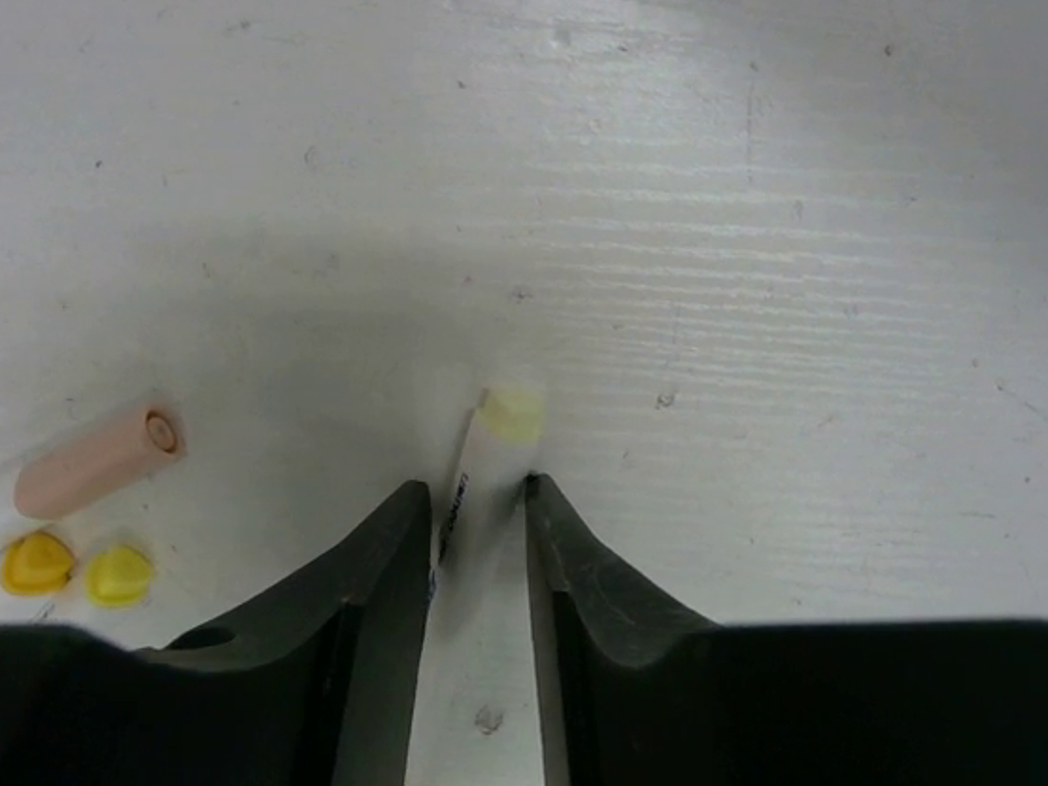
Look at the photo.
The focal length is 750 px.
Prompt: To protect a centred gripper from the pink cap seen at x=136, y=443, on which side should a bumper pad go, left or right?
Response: left

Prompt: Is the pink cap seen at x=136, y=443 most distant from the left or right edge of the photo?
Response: right

